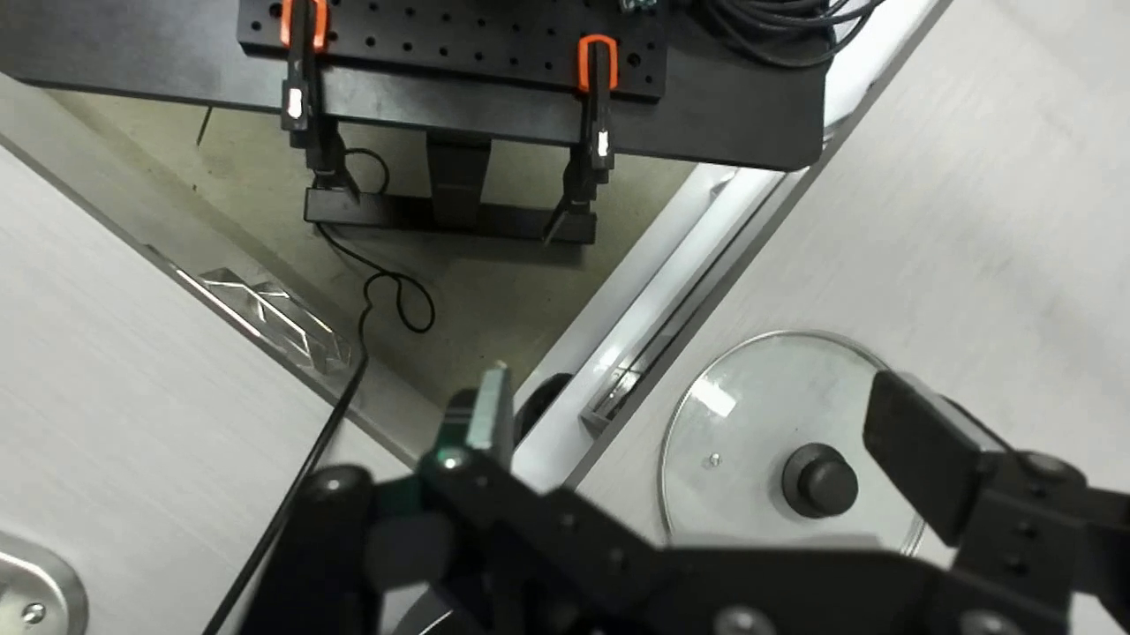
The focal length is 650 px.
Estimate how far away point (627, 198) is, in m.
1.566
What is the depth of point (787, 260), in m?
0.566
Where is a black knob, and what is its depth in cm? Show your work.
Position in the image: (817, 479)
Edge pixels: (820, 444), (820, 517)
Span in the image = 517 - 444 = 73 px
Real span ≈ 6.0 cm
Distance from the camera = focal length * real span / span in the image = 650 * 6.0 / 73 = 53.4 cm
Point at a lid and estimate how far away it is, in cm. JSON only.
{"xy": [774, 479], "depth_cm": 56.0}
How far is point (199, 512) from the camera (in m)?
0.482
